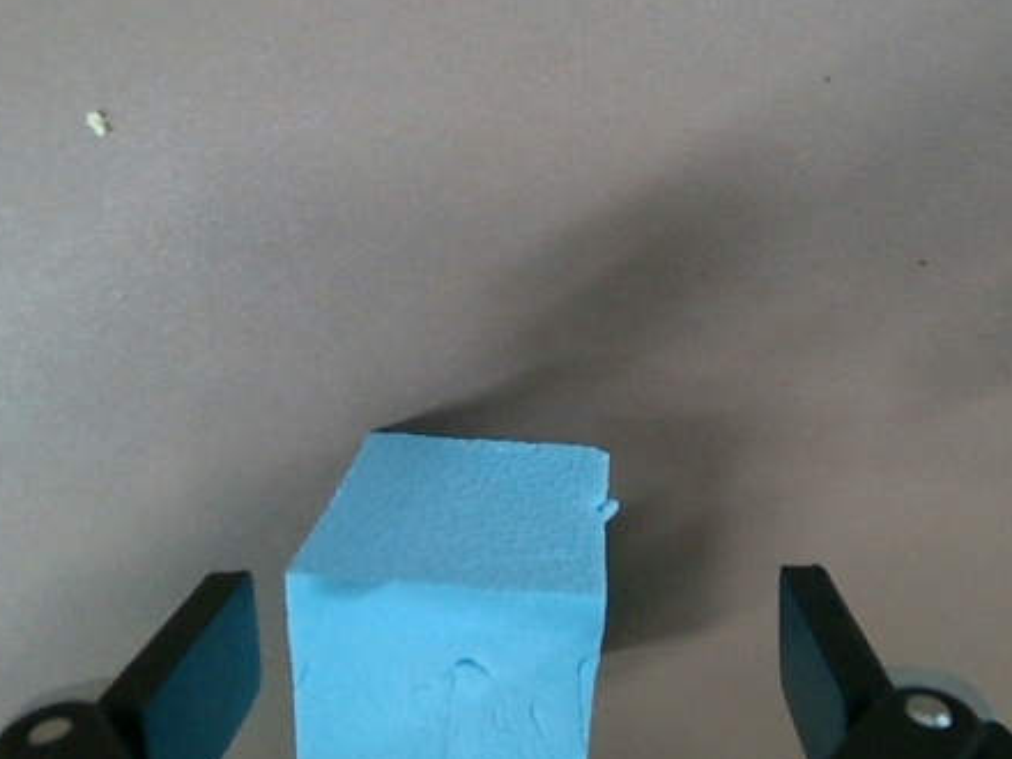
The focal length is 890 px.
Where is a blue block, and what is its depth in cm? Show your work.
Position in the image: (447, 585)
Endpoints: (288, 617), (602, 638)
Span in the image = √((602 − 288)² + (638 − 617)²) = 315 px
Actual span ≈ 5.5 cm
Depth = focal length × actual span / span in the image = 890 × 5.5 / 315 = 15.5 cm
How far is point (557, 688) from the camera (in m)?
0.155
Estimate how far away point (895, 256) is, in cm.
20.1
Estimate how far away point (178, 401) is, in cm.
21.9
